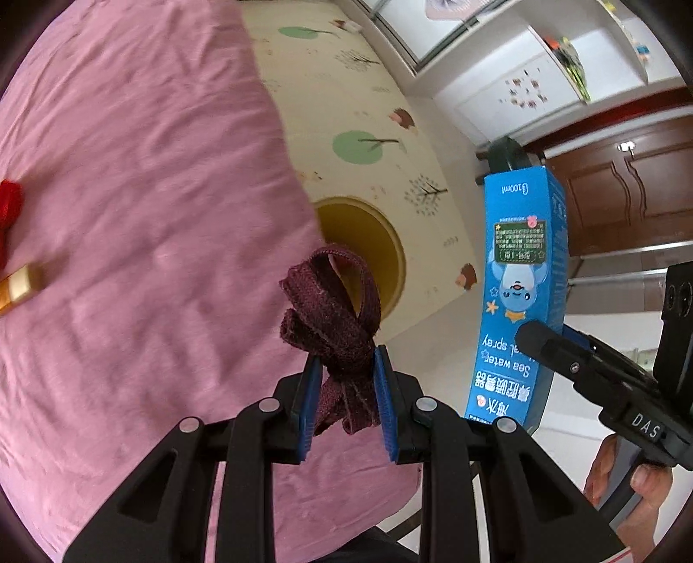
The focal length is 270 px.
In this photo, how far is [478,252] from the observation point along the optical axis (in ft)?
3.716

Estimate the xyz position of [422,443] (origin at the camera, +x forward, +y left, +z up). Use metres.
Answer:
(0.064, -0.021, -0.044)

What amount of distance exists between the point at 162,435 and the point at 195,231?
0.597ft

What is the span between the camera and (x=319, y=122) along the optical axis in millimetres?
816

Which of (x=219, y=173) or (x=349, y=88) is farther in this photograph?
(x=349, y=88)

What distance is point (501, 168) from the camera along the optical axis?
102.6 centimetres

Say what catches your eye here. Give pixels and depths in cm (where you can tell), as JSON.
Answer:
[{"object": "pink bed", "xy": [130, 173]}, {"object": "dark maroon ribbon", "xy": [333, 312], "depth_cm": 10.0}]

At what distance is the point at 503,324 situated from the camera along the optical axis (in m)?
0.137

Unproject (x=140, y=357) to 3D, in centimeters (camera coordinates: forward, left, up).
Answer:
(16.5, 17.1, -5.6)

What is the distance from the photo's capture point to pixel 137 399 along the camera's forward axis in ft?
0.518

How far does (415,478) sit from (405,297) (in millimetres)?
690

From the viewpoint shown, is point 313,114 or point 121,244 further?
point 313,114

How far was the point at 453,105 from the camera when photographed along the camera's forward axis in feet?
3.446

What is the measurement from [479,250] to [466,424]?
1236mm

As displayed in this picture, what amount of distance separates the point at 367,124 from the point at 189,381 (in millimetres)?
1044

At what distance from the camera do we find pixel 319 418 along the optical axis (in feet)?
0.396

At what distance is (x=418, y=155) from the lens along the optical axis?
1.001 meters

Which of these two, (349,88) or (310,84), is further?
(349,88)
